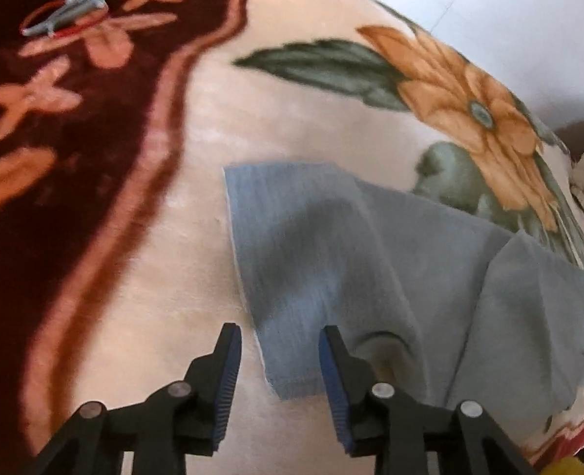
distance from camera to pixel <451, 139>: 0.324 m
distance from camera to pixel <76, 71>: 0.177 m
distance from camera to pixel <160, 329>: 0.125 m
distance from camera to pixel <226, 242>: 0.157 m
distance from camera to pixel <156, 286>: 0.133 m
